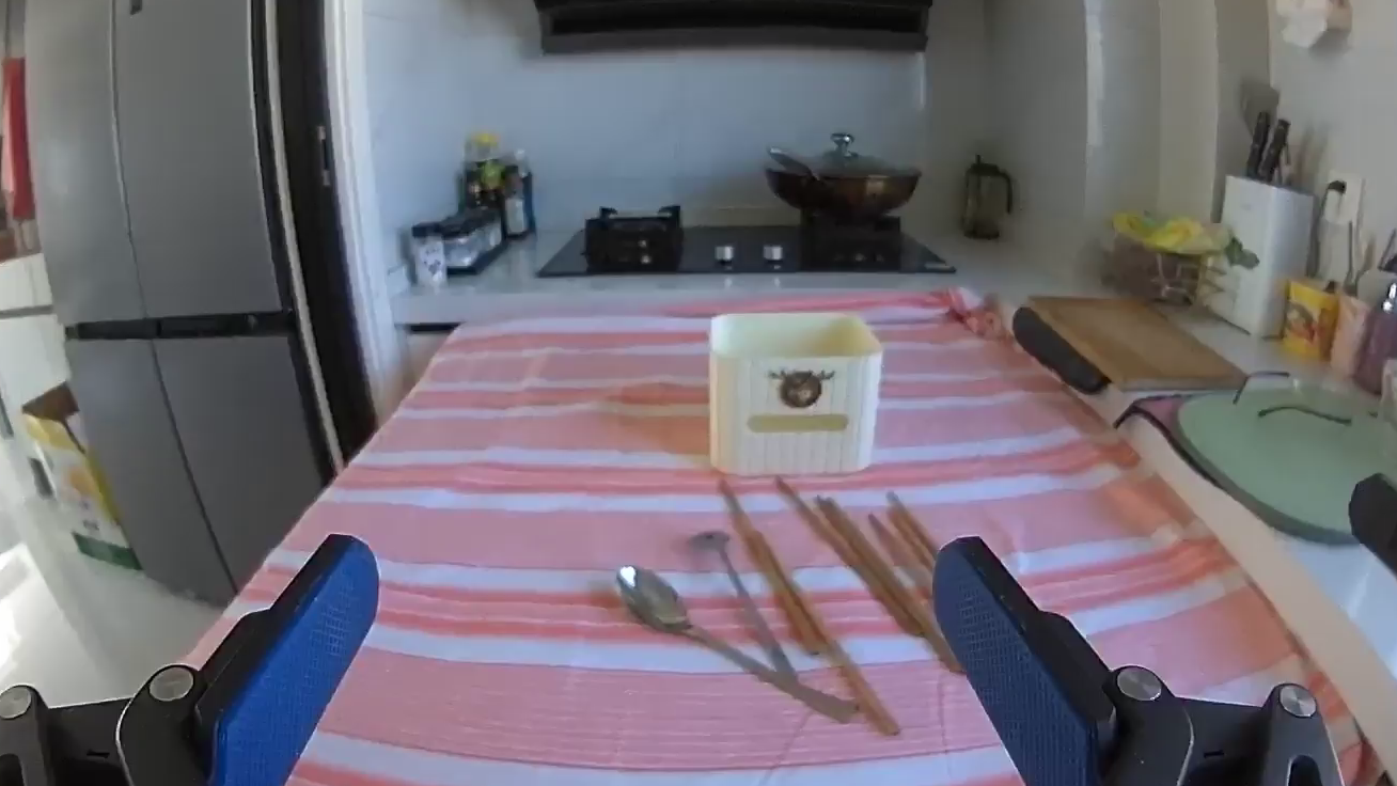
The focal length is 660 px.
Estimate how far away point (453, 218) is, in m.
1.244
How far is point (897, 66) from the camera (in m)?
1.408
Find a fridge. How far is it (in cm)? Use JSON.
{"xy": [145, 73], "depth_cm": 90.3}
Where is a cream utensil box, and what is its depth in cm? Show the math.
Location: (793, 381)
Edges: (709, 394), (877, 394)
Span in pixels = 877 - 709 = 168 px
Actual span ≈ 15.7 cm
Depth = focal length · actual span / span in pixels = 660 · 15.7 / 168 = 61.7 cm
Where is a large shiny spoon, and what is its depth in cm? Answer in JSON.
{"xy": [649, 598], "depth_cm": 46.6}
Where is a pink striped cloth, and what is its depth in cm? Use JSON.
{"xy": [519, 767], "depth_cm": 32.4}
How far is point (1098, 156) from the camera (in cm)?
97.7
